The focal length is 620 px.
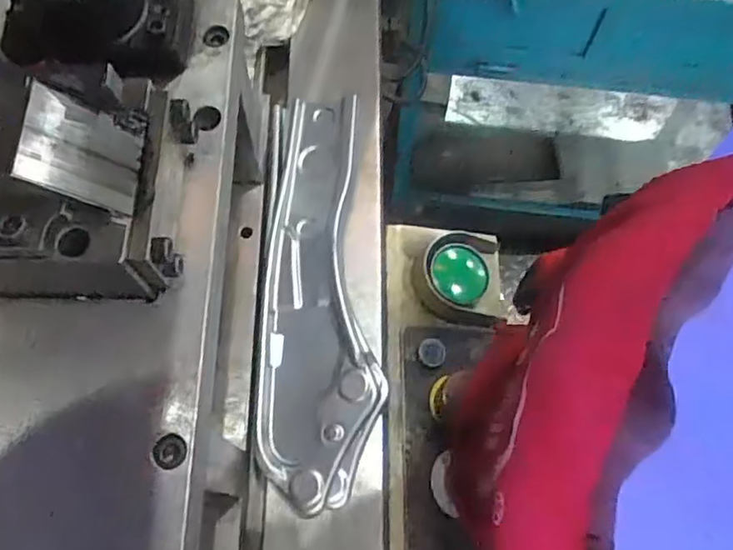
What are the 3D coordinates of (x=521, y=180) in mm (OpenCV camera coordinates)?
(404, -246, 1617)

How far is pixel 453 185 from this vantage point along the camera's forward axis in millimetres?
1598

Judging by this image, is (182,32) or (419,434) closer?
(182,32)

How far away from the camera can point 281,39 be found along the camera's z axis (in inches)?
29.72

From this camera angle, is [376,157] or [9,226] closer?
[9,226]

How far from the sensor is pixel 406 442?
632 mm

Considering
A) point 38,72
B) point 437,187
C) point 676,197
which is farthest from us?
point 437,187

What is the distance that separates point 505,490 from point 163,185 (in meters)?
0.273

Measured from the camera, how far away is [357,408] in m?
0.572

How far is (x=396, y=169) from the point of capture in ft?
5.156

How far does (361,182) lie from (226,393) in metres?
0.273

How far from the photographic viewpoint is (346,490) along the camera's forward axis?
1.894ft

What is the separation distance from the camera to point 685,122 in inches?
63.35

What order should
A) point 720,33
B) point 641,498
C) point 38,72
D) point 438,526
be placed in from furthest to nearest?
point 720,33 → point 438,526 → point 38,72 → point 641,498

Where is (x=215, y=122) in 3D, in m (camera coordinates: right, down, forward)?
(-0.113, -0.114, 0.464)

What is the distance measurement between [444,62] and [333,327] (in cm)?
65.8

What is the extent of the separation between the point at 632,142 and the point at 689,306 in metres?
1.535

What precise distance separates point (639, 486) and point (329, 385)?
0.385m

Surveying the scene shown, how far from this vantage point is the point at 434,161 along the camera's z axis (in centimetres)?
160.9

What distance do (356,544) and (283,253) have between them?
295 mm

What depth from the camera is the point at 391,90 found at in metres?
1.016

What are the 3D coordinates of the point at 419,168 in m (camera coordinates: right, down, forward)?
(0.136, -0.273, 1.596)

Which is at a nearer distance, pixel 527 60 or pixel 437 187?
pixel 527 60
